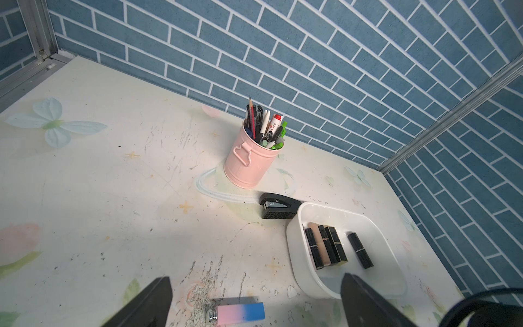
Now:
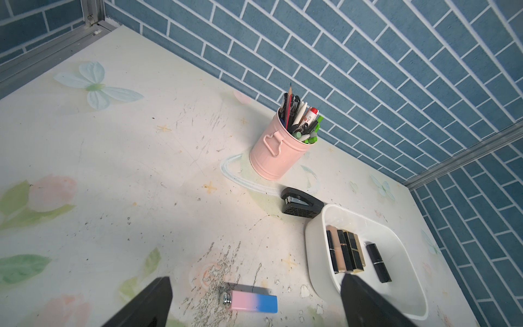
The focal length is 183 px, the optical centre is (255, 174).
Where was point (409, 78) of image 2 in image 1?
[364, 74]
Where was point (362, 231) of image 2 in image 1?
[342, 223]
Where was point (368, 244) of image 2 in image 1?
[349, 234]
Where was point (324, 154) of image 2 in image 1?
[298, 153]
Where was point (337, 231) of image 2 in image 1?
[318, 227]
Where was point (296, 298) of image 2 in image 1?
[283, 300]
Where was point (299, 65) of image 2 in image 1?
[262, 74]
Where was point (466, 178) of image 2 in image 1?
[429, 156]
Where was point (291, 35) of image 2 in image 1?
[249, 47]
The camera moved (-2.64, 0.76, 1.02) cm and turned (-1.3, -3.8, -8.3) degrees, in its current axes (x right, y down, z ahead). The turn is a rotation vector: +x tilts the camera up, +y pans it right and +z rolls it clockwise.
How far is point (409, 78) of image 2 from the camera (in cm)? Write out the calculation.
Match in image 1: (364, 74)
Lens distortion: small, but non-square pixels can throw off triangulation
Depth ≈ 50.6 cm
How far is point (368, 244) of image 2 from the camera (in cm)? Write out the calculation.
Match in image 1: (349, 234)
Lens distortion: small
With the camera's turn undone = (349, 234) rotated by (1.3, 3.8, 8.3) degrees = (354, 246)
Shift in x = 354 − 368 = -14 px
Pixels from centre = 354 − 255 = 99 px
Depth = (focal length × move right − pixels from centre × move ahead) ÷ shift = (183 × (-2.64) − 99 × 1.02) ÷ (-14) = (-483.12 − 100.98) ÷ (-14) = -584.1 ÷ (-14) = 41.7 cm
